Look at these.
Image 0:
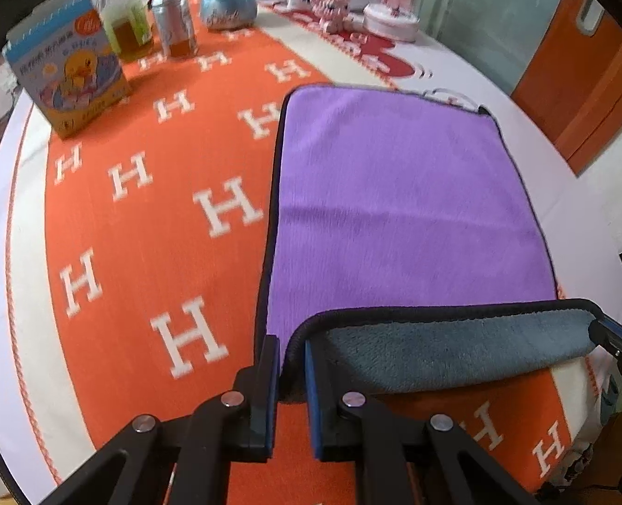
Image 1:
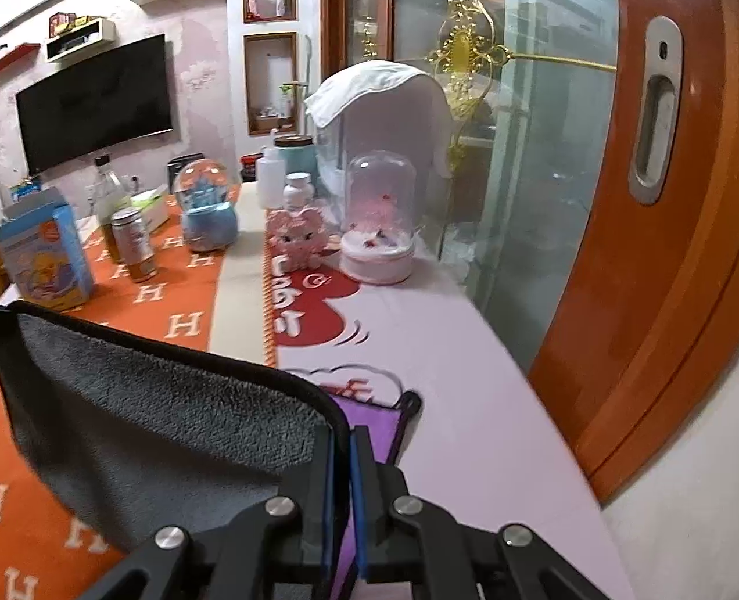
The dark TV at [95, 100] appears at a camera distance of 139 cm.
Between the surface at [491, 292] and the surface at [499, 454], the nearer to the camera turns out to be the surface at [499, 454].
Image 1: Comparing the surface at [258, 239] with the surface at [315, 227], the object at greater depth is the surface at [258, 239].
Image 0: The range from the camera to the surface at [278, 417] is 17 cm.
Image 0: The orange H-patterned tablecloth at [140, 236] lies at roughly 21 cm from the camera.
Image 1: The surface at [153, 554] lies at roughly 5 cm from the camera.
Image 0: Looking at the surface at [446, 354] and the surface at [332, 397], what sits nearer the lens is the surface at [332, 397].
